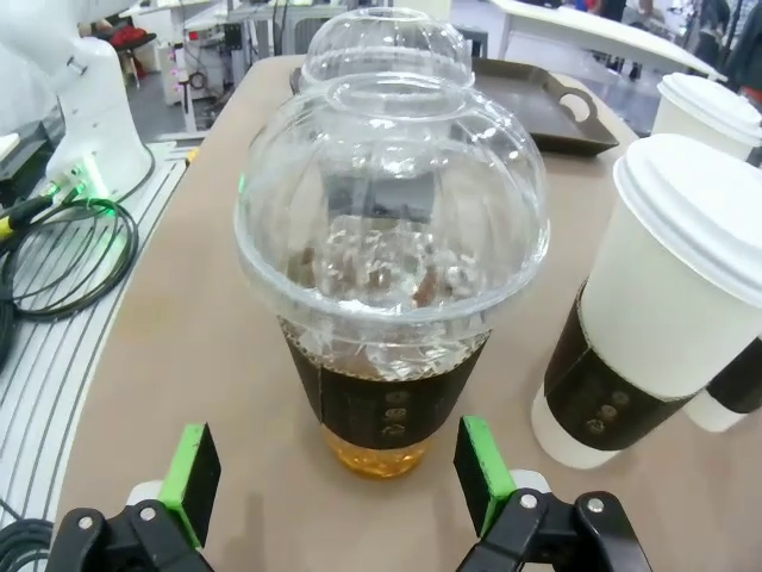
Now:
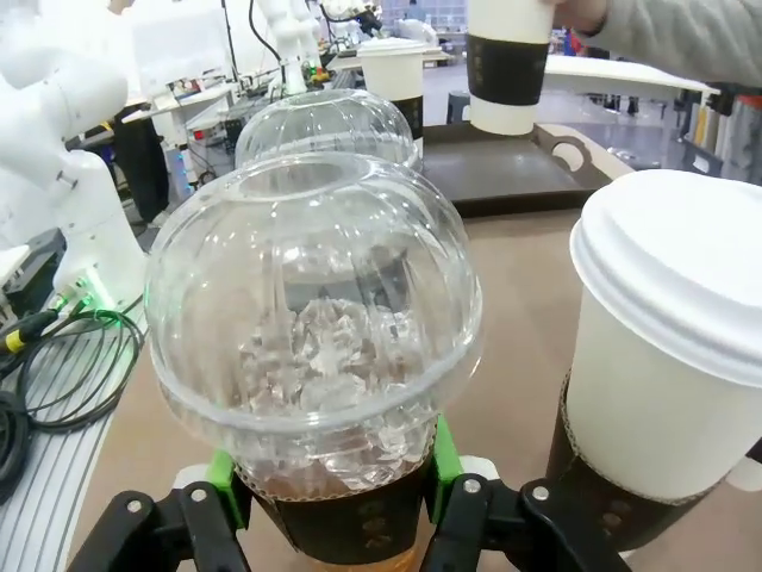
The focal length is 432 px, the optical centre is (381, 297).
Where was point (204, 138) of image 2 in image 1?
[198, 39]
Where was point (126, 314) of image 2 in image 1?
[121, 203]
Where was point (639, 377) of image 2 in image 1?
[659, 281]
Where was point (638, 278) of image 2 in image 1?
[671, 205]
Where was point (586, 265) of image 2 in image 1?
[629, 190]
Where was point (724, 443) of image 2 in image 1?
[712, 350]
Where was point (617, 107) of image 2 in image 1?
[619, 70]
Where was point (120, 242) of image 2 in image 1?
[122, 131]
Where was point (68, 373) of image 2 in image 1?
[55, 261]
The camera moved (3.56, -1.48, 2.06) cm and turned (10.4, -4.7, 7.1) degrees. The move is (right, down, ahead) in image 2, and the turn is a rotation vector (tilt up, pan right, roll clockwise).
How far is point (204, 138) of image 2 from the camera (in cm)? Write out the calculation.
Match in image 1: (198, 39)
Lens distortion: too large to triangulate
Depth by eye ≈ 244.4 cm
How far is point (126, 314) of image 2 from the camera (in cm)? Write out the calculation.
Match in image 1: (121, 203)
Lens distortion: too large to triangulate
Depth by eye ≈ 60.2 cm
